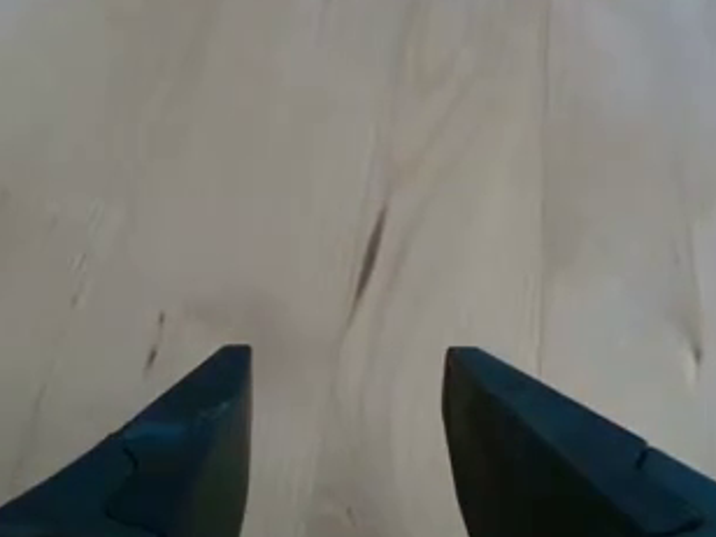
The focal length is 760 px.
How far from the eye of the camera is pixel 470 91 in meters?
0.204

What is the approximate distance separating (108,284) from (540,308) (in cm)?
9.9

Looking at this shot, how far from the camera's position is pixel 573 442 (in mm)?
77

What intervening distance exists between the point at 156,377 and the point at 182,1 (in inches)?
3.65

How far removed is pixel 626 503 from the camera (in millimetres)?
66

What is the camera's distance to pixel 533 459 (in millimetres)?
78

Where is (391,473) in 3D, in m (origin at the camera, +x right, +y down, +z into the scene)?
(0.006, 0.038, 0.144)

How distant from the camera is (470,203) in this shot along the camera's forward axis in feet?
0.608

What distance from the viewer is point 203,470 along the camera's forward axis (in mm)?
72

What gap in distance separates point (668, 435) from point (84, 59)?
0.154 metres

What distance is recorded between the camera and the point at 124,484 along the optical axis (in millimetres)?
62

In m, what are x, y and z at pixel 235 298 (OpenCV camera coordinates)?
(-0.024, 0.006, 0.145)

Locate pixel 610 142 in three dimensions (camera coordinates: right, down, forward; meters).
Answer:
(0.070, -0.035, 0.220)

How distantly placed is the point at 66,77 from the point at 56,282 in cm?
4.7

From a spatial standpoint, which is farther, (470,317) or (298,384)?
(470,317)

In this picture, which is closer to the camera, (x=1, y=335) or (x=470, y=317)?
(x=1, y=335)

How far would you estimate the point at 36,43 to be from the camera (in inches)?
5.87

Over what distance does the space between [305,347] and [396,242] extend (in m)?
0.036

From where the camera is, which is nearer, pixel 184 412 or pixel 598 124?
pixel 184 412

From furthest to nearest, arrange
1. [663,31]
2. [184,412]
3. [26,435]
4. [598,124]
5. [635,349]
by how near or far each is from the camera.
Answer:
1. [663,31]
2. [598,124]
3. [635,349]
4. [26,435]
5. [184,412]

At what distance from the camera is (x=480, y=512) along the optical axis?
9.1 centimetres

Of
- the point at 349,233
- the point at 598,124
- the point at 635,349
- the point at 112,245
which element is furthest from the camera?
the point at 598,124

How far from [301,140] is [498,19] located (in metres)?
0.087
